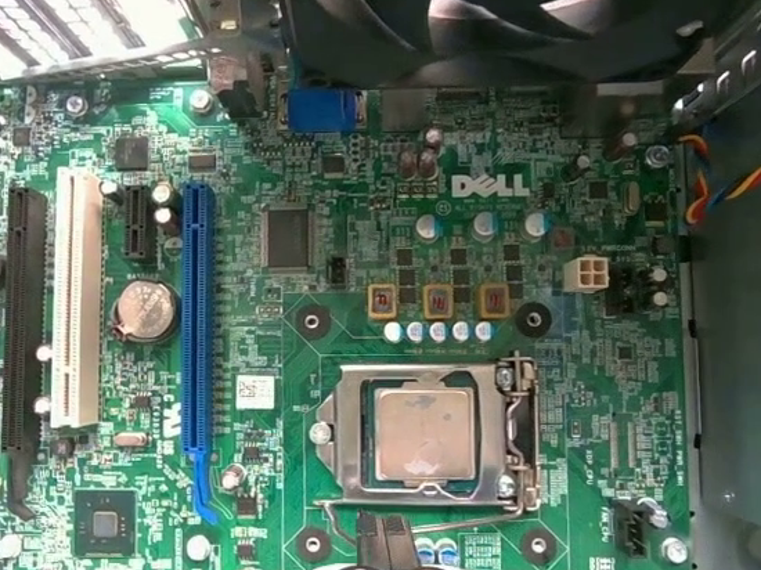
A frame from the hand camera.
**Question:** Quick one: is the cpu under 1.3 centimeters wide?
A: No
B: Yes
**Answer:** A

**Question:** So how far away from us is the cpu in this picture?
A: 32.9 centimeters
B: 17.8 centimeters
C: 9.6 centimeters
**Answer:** B

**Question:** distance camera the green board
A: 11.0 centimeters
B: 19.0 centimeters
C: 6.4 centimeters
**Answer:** B

